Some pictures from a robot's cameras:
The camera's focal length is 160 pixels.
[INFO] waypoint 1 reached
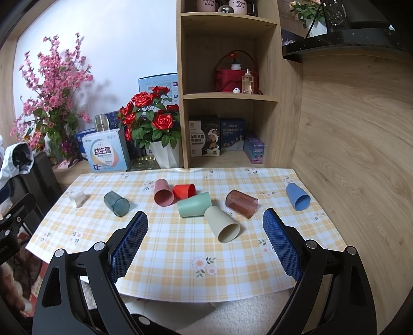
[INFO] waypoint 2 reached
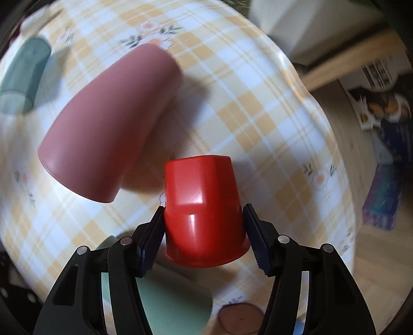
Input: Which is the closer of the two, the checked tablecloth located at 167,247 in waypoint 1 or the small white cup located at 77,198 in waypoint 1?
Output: The checked tablecloth is closer.
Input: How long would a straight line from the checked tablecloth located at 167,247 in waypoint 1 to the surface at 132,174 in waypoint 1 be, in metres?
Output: Around 0.470m, point to point.
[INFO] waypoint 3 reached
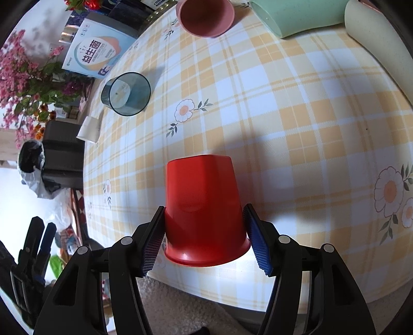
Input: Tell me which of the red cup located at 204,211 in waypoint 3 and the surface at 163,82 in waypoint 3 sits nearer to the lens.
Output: The red cup located at 204,211 in waypoint 3, by the look of it.
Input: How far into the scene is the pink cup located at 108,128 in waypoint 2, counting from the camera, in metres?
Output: About 0.074m.
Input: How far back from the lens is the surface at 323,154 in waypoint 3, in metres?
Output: Approximately 0.096m.
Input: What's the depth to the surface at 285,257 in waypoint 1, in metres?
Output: The camera is 0.074m from the surface at 285,257 in waypoint 1.
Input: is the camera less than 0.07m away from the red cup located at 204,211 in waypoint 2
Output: Nope
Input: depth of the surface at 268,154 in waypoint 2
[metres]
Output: 0.159m, roughly.
